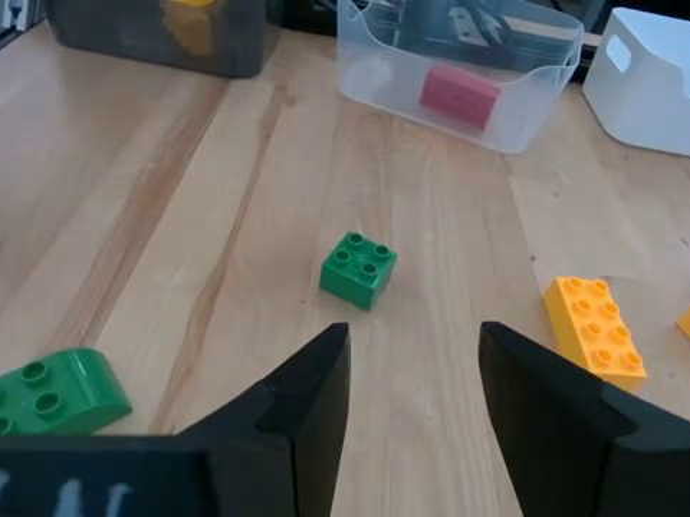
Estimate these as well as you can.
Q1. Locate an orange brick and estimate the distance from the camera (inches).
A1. (597, 329), 9 inches

